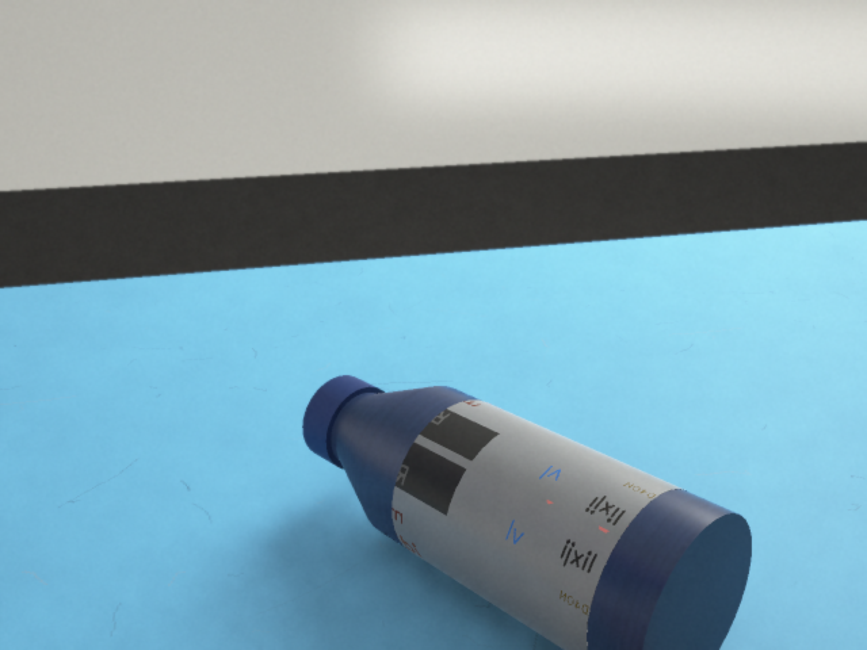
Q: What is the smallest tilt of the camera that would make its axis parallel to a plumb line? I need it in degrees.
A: 68
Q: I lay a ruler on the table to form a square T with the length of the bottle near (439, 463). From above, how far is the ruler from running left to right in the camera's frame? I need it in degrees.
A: 44
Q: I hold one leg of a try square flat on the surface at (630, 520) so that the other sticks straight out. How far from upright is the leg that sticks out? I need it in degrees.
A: 23
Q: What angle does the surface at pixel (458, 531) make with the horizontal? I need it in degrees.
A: 77
